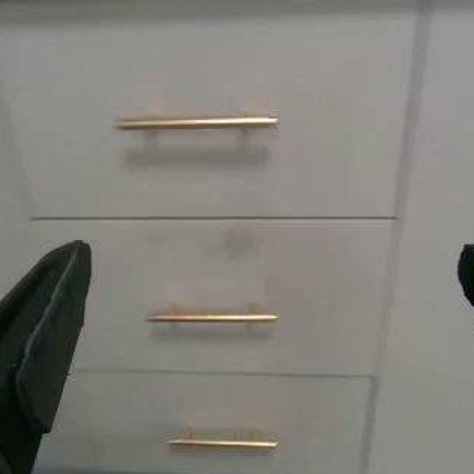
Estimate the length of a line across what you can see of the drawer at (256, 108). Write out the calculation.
True size ≈ 36.8 cm
Opposite edges: (9, 108), (404, 108)
Size in the image = 404 - 9 = 395 px
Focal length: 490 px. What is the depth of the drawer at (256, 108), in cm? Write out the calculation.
Depth = focal length · true size / size in the image = 490 · 36.8 / 395 = 45.7 cm
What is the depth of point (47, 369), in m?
0.10
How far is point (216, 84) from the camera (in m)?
0.44
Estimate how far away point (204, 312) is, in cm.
59.4
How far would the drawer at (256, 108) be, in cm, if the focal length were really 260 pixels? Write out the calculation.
Depth = focal length · true size / size in the image = 260 · 36.8 / 395 = 24.2 cm
